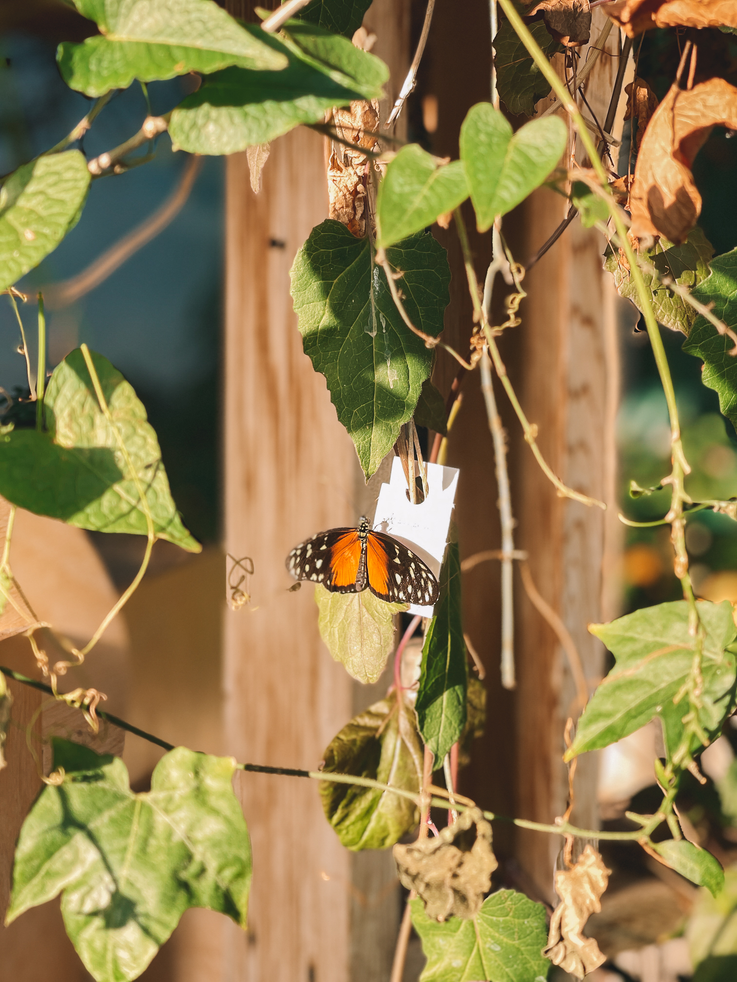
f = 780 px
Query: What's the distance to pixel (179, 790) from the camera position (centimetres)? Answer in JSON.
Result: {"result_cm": 34.0}
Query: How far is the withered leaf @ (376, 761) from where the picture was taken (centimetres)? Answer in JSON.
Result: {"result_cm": 45.2}
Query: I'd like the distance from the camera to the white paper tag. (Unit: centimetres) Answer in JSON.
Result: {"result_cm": 39.3}
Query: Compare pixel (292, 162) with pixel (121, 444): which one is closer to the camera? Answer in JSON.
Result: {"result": "pixel (121, 444)"}
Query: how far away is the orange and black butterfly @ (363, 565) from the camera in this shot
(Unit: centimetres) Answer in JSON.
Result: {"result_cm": 38.9}
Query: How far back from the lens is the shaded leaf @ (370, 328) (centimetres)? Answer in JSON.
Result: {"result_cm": 35.0}
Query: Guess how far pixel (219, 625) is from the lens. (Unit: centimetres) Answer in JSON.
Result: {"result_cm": 67.3}
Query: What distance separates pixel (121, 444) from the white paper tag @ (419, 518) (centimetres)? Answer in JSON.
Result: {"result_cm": 15.0}
